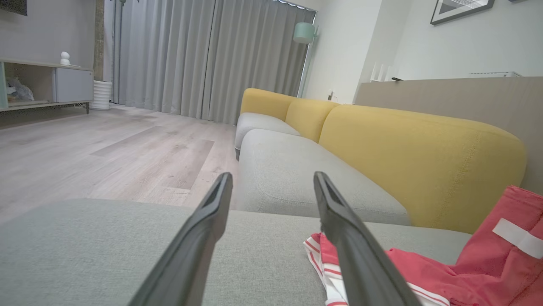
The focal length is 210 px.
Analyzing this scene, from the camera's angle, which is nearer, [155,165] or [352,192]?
[352,192]

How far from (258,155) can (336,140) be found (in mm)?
697

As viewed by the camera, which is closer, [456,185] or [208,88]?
[456,185]

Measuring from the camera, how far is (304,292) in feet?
0.82

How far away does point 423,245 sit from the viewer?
417 mm

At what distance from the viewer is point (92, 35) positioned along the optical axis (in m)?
2.38

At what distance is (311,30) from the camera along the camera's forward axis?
2834 mm

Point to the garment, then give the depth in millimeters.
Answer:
(488, 254), 294 millimeters

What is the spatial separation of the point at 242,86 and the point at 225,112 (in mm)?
516

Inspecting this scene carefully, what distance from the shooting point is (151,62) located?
3.13m

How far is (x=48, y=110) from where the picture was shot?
6.805ft

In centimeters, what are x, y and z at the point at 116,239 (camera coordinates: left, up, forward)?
(21.1, -10.7, 27.7)

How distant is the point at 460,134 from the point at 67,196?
5.124 feet

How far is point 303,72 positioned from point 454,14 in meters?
2.38

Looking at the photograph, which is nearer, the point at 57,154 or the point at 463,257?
the point at 463,257

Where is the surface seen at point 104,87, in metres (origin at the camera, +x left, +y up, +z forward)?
(2.062, 0.916, 2.487)

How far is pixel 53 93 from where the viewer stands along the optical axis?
1776 millimetres

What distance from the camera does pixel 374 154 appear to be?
39.17 inches
